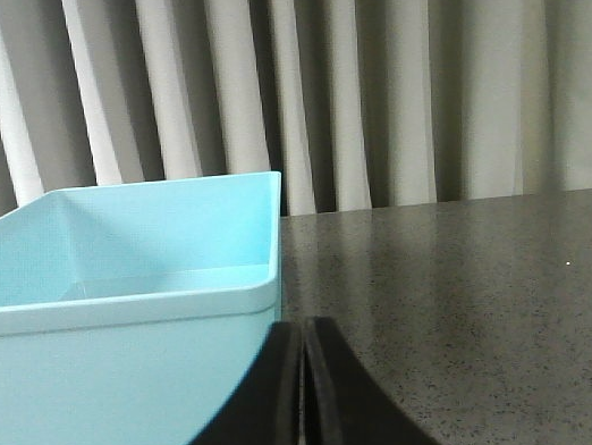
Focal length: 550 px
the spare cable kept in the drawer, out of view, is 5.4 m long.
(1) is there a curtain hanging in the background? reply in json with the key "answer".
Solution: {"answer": "yes"}
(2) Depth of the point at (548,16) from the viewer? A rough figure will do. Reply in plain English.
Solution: Roughly 727 millimetres.
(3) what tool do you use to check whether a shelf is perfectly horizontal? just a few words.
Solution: a spirit level
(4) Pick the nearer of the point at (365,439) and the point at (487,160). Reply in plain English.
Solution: The point at (365,439).
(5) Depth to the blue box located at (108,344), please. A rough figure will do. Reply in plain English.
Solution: Maybe 287 millimetres.
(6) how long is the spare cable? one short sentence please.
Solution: the spare cable is 5.4 m long.
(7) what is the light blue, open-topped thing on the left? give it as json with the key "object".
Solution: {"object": "box"}
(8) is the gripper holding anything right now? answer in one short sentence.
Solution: no, the gripper doesn't appear to be holding anything.
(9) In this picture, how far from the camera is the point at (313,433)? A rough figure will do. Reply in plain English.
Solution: I'd estimate 93 millimetres.
